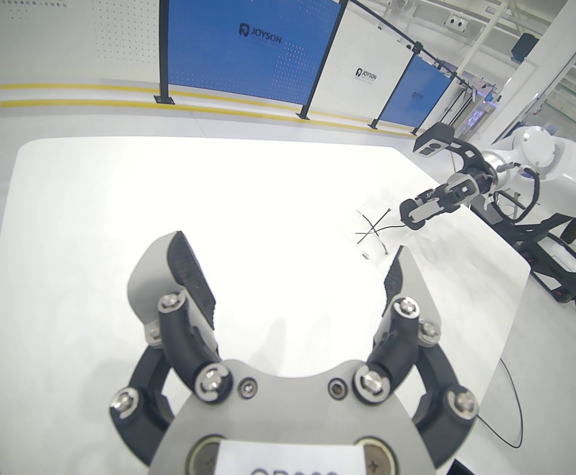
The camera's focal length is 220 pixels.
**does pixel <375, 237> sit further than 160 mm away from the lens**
yes

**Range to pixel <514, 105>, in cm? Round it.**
380 cm

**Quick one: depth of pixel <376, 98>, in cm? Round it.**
280 cm

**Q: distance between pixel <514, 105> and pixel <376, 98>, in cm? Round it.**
351 cm

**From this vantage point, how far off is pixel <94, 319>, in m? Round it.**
0.17 m

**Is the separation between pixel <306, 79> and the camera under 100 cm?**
no

